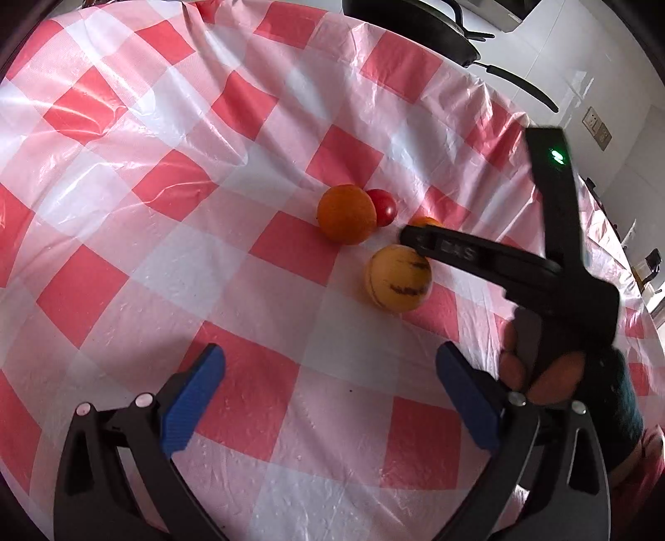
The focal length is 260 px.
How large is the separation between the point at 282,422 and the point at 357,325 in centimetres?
7.5

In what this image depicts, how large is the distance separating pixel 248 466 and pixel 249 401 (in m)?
0.032

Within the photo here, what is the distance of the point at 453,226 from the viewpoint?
0.822 ft

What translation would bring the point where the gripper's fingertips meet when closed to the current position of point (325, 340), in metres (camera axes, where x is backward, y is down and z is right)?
(-0.011, 0.003, -0.003)

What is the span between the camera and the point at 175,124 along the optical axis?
15.3 cm

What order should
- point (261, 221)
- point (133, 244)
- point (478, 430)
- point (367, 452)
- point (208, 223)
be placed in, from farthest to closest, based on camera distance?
1. point (261, 221)
2. point (208, 223)
3. point (133, 244)
4. point (367, 452)
5. point (478, 430)

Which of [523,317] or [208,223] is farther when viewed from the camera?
[208,223]

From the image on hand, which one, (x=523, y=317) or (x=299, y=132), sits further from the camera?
(x=299, y=132)

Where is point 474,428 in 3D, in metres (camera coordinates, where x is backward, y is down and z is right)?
(-0.067, 0.053, 0.049)

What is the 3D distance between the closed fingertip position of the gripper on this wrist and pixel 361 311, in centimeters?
4.1

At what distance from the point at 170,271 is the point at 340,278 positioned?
4.39 inches

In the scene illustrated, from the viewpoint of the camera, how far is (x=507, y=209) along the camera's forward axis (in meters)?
0.215

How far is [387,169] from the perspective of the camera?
0.220 meters

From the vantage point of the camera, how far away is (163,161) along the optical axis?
14.9 centimetres

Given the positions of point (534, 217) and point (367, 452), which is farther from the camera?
point (534, 217)

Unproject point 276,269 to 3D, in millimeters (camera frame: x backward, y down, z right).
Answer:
(-161, -3, -35)

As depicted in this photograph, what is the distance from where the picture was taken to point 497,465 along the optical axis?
39mm

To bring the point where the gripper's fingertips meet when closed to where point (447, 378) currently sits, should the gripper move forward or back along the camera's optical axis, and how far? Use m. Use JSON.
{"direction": "back", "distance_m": 0.036}

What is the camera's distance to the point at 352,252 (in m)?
0.198

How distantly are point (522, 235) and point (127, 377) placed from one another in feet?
1.160

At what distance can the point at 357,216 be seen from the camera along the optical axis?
0.175 meters

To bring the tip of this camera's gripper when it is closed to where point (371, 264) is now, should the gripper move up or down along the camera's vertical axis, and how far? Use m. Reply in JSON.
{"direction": "up", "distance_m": 0.041}

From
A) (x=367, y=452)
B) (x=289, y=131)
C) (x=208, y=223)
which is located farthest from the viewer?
(x=289, y=131)

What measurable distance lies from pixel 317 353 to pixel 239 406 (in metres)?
0.051

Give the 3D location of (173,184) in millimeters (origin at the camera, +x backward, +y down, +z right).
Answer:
(-163, -70, -123)

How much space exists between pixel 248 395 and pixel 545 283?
0.474ft

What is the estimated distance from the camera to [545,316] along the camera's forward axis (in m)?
0.085
